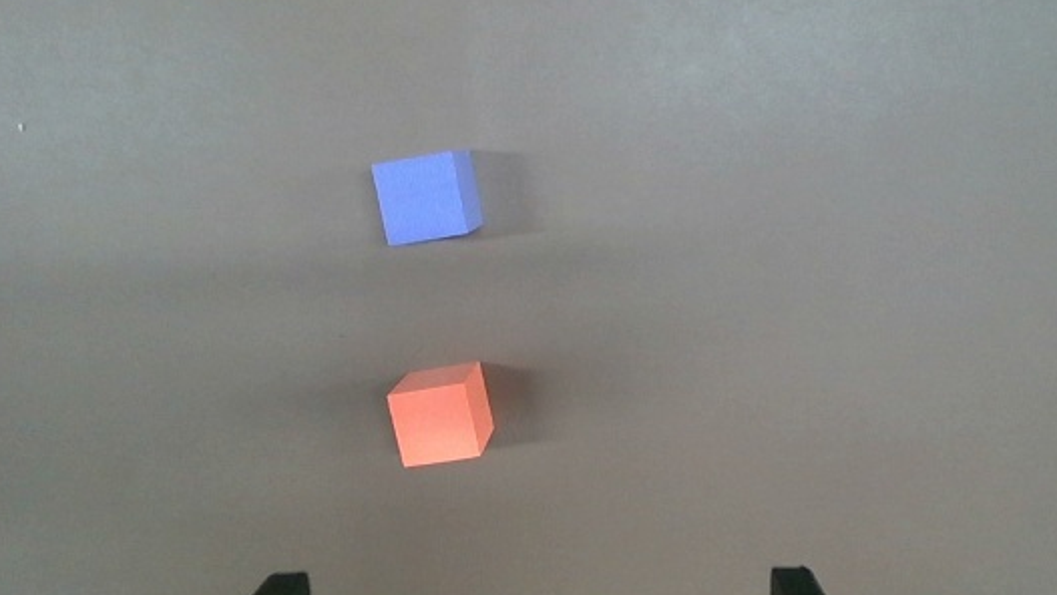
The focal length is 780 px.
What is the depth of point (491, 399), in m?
0.652
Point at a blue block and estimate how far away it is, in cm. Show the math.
Pixel: (431, 200)
Opposite edges: (379, 206), (476, 189)
Span in pixels = √((476 − 379)² + (206 − 189)²) = 98 px
Actual span ≈ 7.2 cm
Depth = focal length × actual span ÷ span in pixels = 780 × 7.2 ÷ 98 = 57.3 cm
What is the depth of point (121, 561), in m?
0.705
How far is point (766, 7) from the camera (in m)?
0.574
